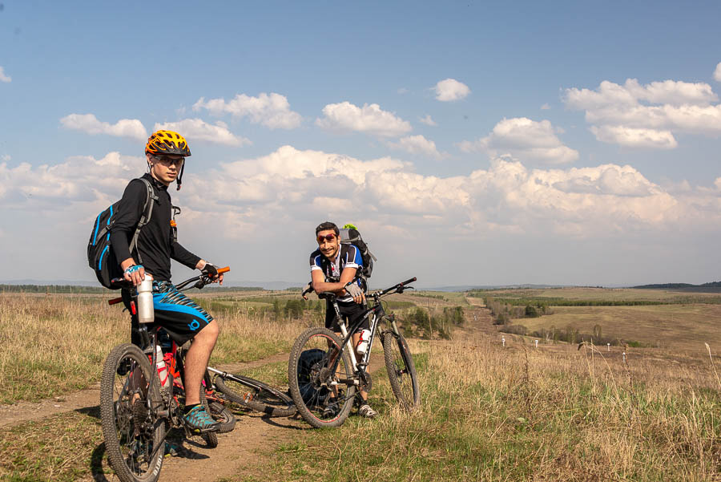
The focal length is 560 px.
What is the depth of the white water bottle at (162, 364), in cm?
409.4
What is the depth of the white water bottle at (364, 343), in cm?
622.3
